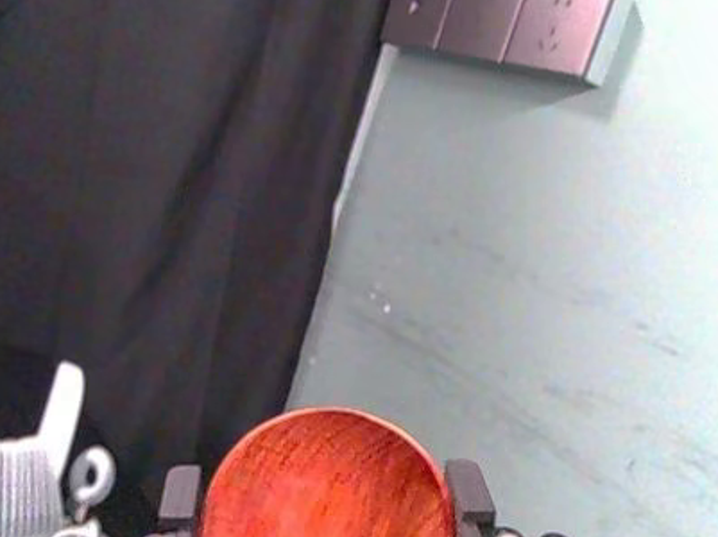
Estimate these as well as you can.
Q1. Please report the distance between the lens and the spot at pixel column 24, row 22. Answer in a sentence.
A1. Relative to the camera, the spot at pixel column 24, row 22 sits at a depth of 65.9 centimeters.

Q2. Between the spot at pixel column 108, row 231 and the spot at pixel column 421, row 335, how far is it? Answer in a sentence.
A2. The actual distance between the spot at pixel column 421, row 335 and the spot at pixel column 108, row 231 is close to 38.0 centimeters.

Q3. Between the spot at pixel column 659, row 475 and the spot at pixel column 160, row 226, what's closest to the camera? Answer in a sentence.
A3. Weighing the spot at pixel column 659, row 475 against the spot at pixel column 160, row 226 for camera distance, the nearer is the spot at pixel column 659, row 475.

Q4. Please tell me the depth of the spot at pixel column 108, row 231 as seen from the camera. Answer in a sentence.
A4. The spot at pixel column 108, row 231 sits 79.9 centimeters from the camera.

